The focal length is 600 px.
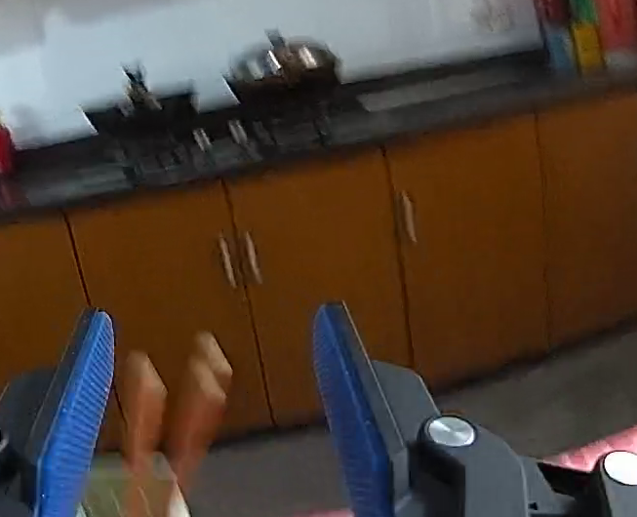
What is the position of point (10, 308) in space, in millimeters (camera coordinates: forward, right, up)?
(1364, -758, -145)

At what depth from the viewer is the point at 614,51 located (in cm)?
166.6

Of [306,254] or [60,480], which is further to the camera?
[306,254]

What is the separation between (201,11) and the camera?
1.770 m

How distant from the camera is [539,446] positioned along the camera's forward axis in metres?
1.363

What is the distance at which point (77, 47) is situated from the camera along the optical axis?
1.735 m

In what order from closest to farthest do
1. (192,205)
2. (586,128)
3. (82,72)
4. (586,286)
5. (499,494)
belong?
1. (499,494)
2. (192,205)
3. (586,128)
4. (586,286)
5. (82,72)

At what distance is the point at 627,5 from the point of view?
62.12 inches

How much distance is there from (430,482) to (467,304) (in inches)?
60.37

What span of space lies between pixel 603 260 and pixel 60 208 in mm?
1456

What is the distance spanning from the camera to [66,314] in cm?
139.2

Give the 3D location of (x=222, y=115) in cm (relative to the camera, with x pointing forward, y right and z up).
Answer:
(166.6, -26.9, 40.6)

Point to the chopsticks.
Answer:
[200,410]

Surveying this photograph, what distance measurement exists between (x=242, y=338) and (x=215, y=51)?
0.927 metres

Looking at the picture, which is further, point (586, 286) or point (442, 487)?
point (586, 286)

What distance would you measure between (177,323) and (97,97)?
33.09 inches

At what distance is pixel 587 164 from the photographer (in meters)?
1.505

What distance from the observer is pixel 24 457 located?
2.91 inches
